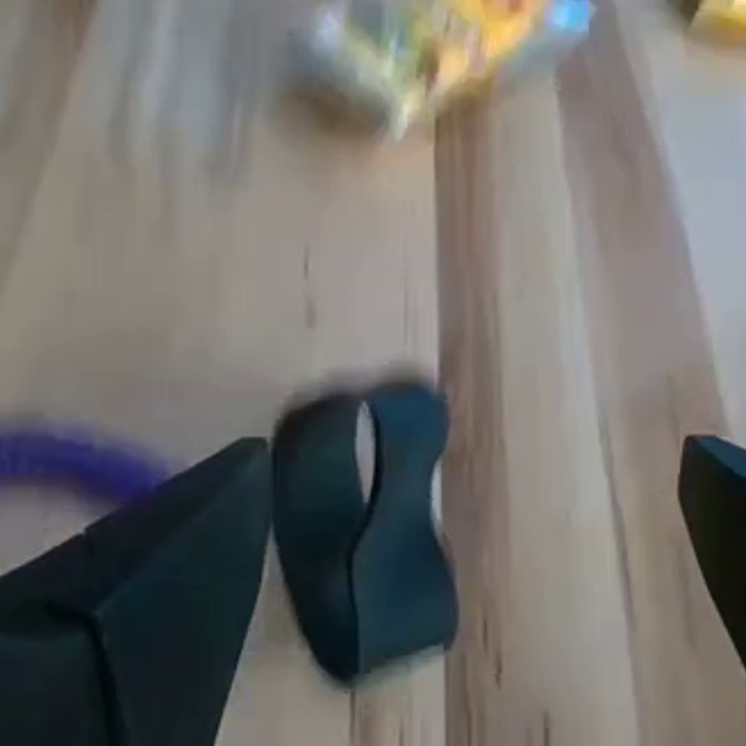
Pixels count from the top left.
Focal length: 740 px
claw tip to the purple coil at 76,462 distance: 7.0 cm
